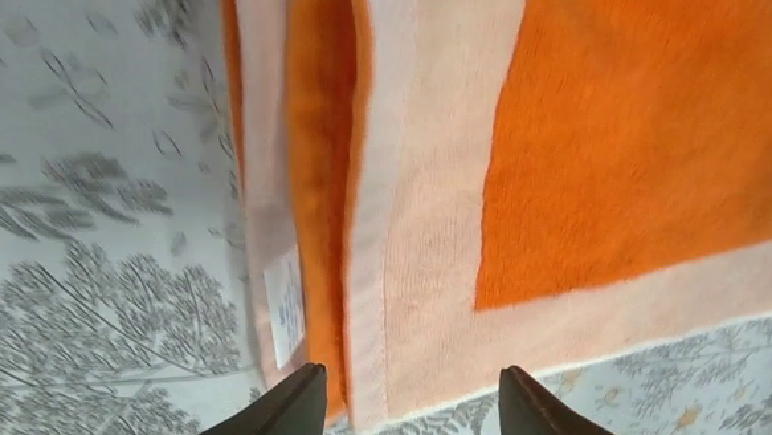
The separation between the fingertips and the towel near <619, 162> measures 12 cm.
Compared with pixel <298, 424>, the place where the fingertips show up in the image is higher.
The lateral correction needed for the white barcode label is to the left.
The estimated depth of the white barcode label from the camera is 20 cm.
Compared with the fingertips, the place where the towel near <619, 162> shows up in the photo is higher.
